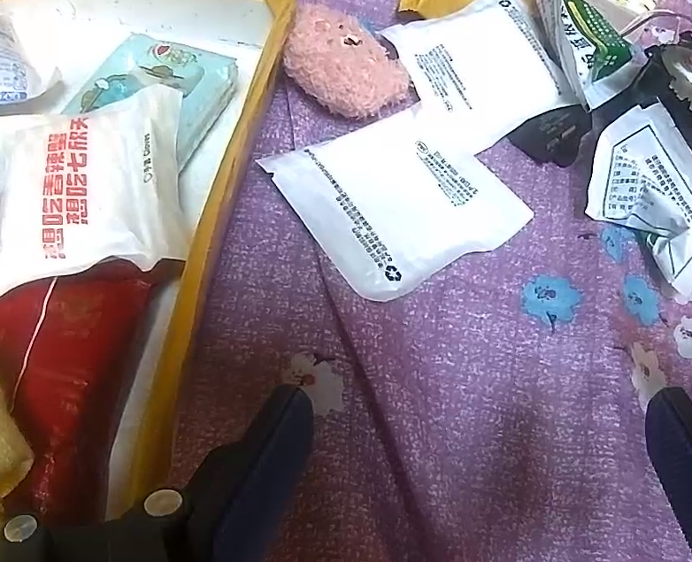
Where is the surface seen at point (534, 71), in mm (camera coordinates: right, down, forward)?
(81, -95, 220)

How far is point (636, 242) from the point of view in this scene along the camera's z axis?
0.211m

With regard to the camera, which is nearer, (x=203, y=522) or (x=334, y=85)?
(x=203, y=522)

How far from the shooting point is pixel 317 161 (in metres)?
0.191

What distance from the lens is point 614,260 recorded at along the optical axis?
0.202 m

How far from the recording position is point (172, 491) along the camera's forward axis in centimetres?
8.5

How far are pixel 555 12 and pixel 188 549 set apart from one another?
0.245m

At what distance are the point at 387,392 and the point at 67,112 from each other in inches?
5.98

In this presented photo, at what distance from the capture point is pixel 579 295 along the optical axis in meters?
0.194

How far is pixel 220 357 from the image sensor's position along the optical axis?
0.169 m

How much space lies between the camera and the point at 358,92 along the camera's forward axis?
20.0cm

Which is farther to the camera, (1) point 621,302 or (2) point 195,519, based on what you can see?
(1) point 621,302

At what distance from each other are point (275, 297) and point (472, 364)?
70mm

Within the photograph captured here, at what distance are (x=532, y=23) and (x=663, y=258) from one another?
129mm

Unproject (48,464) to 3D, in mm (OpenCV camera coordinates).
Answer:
(-78, 46, 118)

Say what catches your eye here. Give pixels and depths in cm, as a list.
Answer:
- gold box (276,26): 18.4 cm
- purple flowered cloth (453,371): 17.7 cm
- pink fuzzy ball (347,61): 19.7 cm

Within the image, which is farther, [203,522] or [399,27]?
[399,27]

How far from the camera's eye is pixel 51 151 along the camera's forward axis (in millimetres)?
156
